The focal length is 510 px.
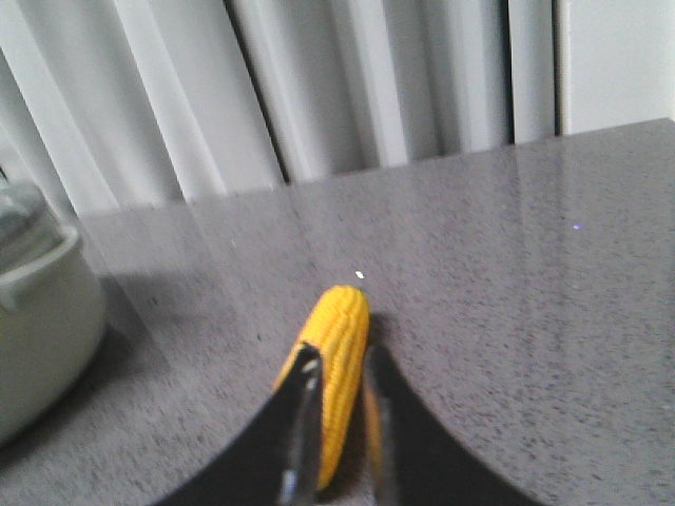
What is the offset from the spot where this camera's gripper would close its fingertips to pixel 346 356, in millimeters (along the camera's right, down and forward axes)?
(2, 40, 204)

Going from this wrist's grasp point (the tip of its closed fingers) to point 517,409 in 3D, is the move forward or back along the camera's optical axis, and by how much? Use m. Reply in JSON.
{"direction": "forward", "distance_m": 0.190}

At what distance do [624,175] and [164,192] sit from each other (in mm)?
595

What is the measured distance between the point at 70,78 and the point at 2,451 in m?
0.48

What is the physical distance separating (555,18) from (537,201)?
0.23 metres

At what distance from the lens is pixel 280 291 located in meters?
0.47

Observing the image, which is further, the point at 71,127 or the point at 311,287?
the point at 71,127

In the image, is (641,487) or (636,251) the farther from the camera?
(636,251)

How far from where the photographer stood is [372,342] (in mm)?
387

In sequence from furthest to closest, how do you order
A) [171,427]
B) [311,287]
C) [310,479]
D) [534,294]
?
[311,287] > [534,294] > [171,427] > [310,479]

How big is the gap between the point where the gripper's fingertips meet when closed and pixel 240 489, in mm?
53

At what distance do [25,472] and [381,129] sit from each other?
1.721 feet

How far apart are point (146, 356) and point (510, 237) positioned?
33.3 cm

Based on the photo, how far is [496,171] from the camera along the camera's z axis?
0.59 m

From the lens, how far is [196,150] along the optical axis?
0.71m

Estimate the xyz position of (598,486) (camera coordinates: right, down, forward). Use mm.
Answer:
(127, 121, 258)

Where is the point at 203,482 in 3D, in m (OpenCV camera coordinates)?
(-0.018, 0.031, 0.068)

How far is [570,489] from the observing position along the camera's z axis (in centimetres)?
26.0

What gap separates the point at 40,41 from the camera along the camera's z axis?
2.110ft

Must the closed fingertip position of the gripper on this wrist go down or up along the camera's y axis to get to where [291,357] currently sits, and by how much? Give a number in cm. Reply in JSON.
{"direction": "down", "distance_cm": 4.4}

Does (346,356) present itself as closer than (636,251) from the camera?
Yes

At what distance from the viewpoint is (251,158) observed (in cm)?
70.4

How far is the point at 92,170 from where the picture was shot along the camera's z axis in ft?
2.44

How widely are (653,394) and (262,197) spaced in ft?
1.63

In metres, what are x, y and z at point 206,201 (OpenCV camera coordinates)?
(-0.187, -0.055, 0.712)

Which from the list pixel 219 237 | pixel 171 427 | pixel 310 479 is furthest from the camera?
pixel 219 237

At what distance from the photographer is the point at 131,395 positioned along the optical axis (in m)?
0.40
